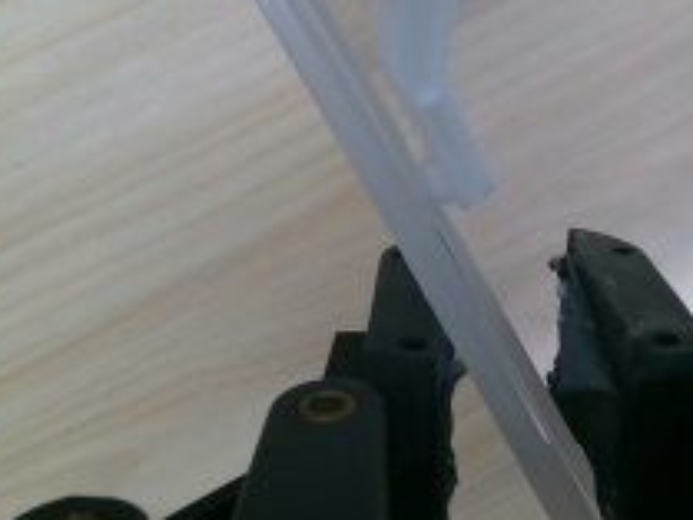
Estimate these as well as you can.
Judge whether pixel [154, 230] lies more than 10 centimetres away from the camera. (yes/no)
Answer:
yes
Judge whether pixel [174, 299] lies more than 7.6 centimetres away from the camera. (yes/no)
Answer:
yes
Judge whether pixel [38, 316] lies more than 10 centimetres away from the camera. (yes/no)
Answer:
yes
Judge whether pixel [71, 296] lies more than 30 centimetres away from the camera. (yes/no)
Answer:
no
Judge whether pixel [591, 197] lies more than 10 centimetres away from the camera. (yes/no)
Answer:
yes
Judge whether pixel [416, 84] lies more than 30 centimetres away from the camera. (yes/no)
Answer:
no
